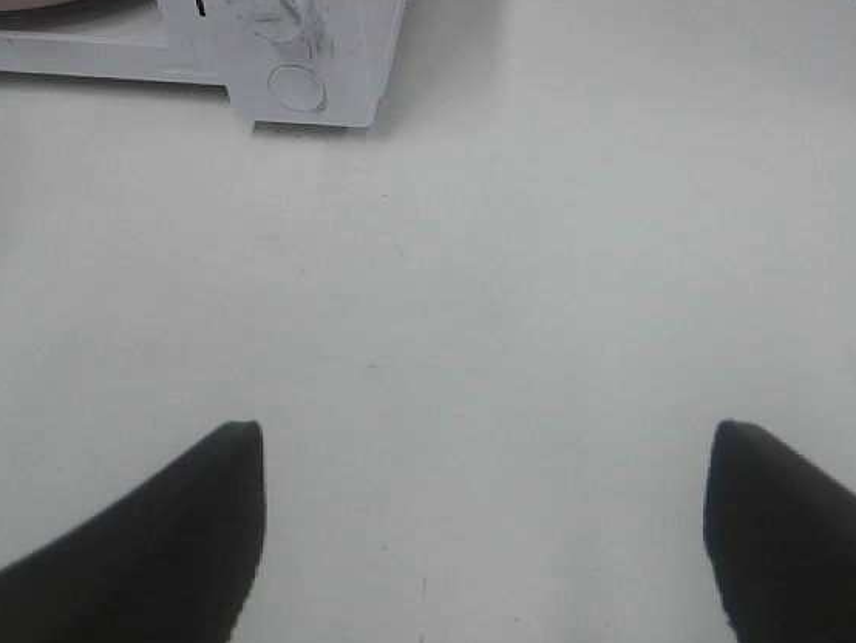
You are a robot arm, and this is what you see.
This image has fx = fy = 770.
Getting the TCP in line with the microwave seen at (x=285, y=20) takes 109 mm to the left and 51 mm up.
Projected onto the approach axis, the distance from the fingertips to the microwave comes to 363 mm.
